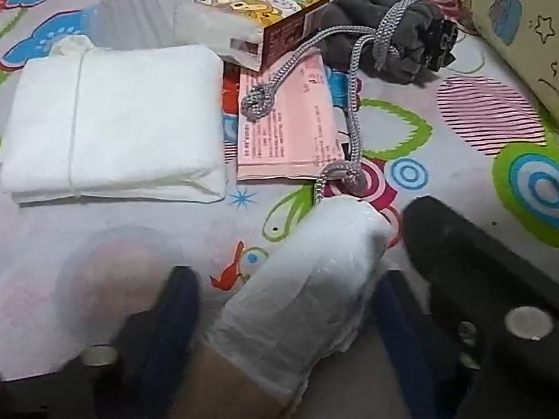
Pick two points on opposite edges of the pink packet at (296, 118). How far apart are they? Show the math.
True size ≈ 3.9 cm
Edge pixels: (238, 132), (332, 111)
Size in pixels = √((332 - 238)² + (132 - 111)²) = 96 px
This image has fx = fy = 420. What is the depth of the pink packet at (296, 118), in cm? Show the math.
Distance = focal length · true size / size in pixels = 420 · 3.9 / 96 = 17.1 cm
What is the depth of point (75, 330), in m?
0.116
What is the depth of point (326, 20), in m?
0.193
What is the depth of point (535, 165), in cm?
16.3
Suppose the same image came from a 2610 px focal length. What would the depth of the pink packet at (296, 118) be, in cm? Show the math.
Distance = focal length · true size / size in pixels = 2610 · 3.9 / 96 = 106.0 cm
